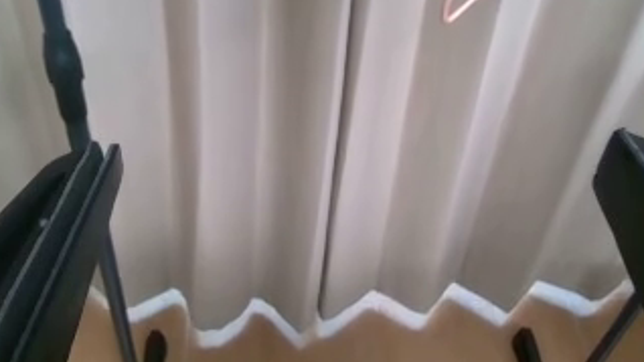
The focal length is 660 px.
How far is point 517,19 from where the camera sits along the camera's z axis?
918mm

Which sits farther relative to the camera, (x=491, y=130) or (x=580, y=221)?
(x=580, y=221)

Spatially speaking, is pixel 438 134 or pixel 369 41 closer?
pixel 369 41

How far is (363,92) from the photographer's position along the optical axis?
0.949 m

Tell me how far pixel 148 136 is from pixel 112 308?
0.921 ft

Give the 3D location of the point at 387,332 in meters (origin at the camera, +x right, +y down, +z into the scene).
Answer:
(0.138, 0.321, 1.399)

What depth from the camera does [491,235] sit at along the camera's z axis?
1293mm

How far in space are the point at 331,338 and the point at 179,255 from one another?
0.369 metres

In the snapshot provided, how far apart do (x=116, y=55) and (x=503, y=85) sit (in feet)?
1.875

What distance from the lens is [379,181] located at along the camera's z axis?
113.8 cm

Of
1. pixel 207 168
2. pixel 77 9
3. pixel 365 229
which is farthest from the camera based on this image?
pixel 365 229

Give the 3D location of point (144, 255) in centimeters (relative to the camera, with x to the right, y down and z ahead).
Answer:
(-33.4, 14.1, 123.9)

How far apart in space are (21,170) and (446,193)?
2.328 ft

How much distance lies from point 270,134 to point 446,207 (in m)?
0.332

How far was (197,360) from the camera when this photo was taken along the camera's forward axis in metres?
1.314

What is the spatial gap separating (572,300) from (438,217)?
1.597ft

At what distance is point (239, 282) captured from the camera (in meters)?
1.306

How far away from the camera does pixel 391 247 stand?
4.242 feet

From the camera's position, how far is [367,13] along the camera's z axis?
0.850 meters

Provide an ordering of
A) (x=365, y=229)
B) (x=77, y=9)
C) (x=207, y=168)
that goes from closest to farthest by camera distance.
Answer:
(x=77, y=9), (x=207, y=168), (x=365, y=229)

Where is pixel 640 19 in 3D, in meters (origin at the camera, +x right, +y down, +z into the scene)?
(0.426, -0.217, 0.890)

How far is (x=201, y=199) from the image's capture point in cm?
107.1
